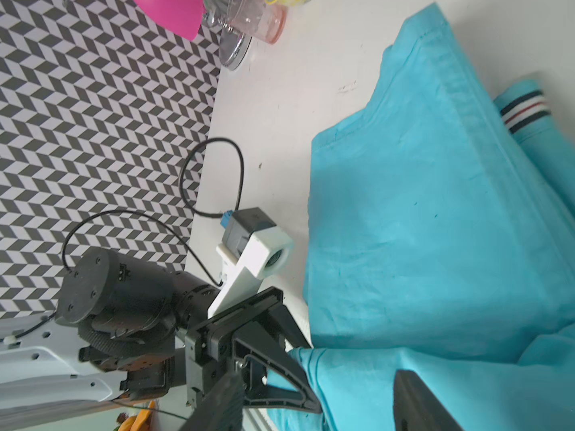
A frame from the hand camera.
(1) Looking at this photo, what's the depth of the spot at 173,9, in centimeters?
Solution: Roughly 44.3 centimeters
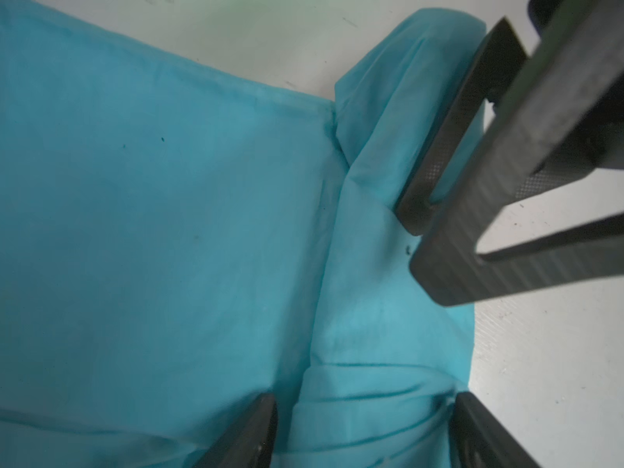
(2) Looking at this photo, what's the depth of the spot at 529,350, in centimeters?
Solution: Roughly 15.8 centimeters
